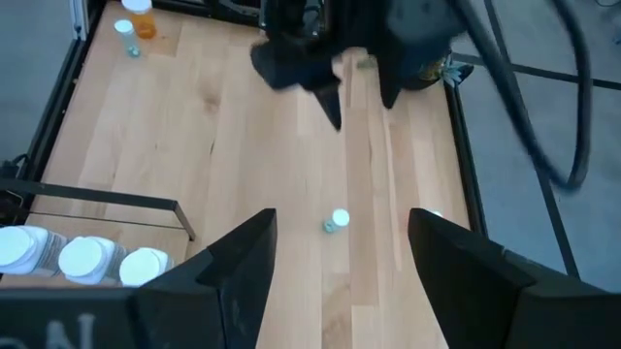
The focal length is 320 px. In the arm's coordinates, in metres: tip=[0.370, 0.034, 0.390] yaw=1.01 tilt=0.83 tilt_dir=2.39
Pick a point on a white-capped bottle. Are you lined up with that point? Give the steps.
White-capped bottle: pixel (31, 245)
Where the gripper would land, going straight down: (259, 300)
Error right in the picture: about -0.245 m
Error up in the picture: about 0.038 m
Picture right, in the arm's axes = (cos(yaw), sin(yaw)) = (cos(1.01), sin(1.01)) = (0.532, 0.847)
Picture up, in the arm's axes = (-sin(yaw), cos(yaw)) = (-0.847, 0.532)
Move = error right * picture right + error up * picture up = -0.245 * (0.532, 0.847) + 0.038 * (-0.847, 0.532) = (-0.163, -0.187) m
New position = tip + move = (0.370, 0.034) + (-0.163, -0.187) = (0.207, -0.153) m
Length of the move = sqrt((-0.163)^2 + (-0.187)^2) = 0.248 m
Lined up (within 0.02 m)? 0.248 >= 0.02, so no
